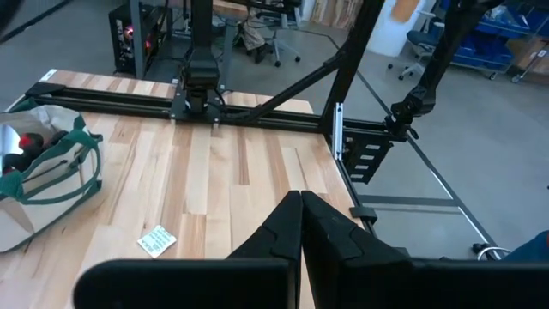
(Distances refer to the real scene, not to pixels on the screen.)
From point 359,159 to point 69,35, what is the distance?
3.204 m

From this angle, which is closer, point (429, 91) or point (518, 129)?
point (429, 91)

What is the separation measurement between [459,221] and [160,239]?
2.095 meters

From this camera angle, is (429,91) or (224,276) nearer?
(224,276)

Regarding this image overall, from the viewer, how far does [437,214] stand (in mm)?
1945

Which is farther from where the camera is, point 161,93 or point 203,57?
point 161,93

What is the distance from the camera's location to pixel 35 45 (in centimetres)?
245.5

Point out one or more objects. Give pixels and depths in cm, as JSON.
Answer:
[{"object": "tiny white square packet", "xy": [156, 240], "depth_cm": 47.5}]

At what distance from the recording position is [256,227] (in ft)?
1.775

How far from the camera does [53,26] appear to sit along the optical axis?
9.270 feet

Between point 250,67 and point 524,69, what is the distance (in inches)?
168.87

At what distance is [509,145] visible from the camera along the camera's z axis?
2.935 m

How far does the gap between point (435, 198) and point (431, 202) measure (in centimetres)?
7.4

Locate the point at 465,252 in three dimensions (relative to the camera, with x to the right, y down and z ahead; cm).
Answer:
(118.4, 59.8, 171.9)

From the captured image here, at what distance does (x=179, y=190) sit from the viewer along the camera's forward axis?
22.47 inches

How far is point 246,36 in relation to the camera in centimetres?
300.5

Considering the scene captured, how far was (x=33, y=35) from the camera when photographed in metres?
2.582

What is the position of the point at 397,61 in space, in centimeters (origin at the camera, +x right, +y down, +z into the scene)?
(178.1, -140.8, 405.3)
